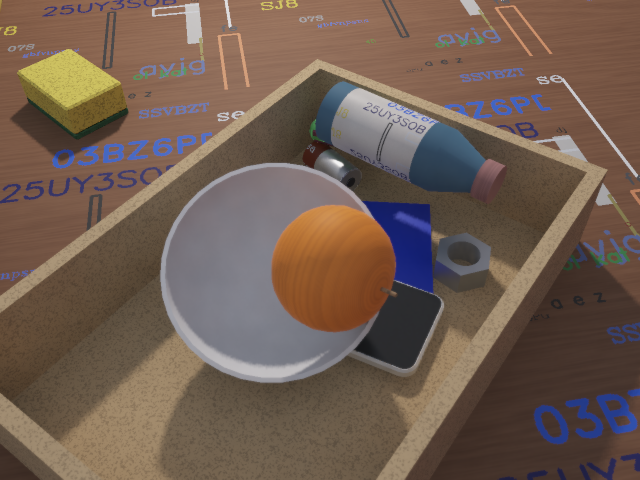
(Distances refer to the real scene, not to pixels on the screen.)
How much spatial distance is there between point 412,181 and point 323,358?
15.5cm

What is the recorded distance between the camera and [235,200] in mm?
458

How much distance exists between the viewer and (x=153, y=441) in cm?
41.6

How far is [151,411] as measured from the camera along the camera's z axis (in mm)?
430

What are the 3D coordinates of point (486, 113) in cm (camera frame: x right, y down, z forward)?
(16.4, -12.4, 65.2)

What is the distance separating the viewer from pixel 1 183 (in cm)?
59.0

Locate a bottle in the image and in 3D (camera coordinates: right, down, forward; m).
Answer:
[405, 143], at (0.062, -0.070, 0.482)

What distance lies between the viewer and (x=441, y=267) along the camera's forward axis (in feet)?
1.61

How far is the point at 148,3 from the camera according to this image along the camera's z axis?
2.682ft

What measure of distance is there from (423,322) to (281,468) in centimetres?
13.8

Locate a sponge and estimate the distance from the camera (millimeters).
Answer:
[73,93], 622 millimeters

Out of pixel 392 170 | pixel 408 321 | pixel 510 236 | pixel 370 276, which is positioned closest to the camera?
pixel 370 276

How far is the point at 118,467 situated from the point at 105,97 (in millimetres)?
364

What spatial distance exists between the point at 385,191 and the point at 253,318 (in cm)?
18.1

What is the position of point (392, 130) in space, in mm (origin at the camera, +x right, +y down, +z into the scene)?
(53, -80, 487)

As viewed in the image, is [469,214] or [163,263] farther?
[469,214]

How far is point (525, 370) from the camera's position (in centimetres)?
45.1

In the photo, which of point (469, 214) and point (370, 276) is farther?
point (469, 214)

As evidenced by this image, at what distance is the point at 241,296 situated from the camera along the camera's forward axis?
0.46m
